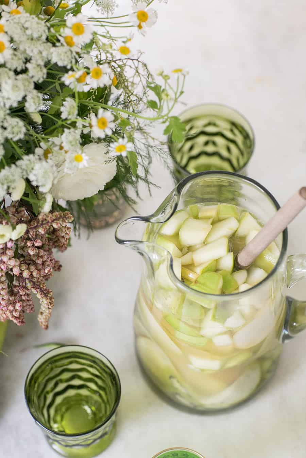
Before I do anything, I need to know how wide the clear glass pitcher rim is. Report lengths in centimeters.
10.4 centimetres
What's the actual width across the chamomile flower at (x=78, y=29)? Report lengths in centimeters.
2.4 centimetres
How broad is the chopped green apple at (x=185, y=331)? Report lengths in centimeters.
1.4 centimetres
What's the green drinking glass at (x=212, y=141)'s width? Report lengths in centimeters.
8.0 centimetres
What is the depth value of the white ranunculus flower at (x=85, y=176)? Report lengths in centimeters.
67.4 centimetres
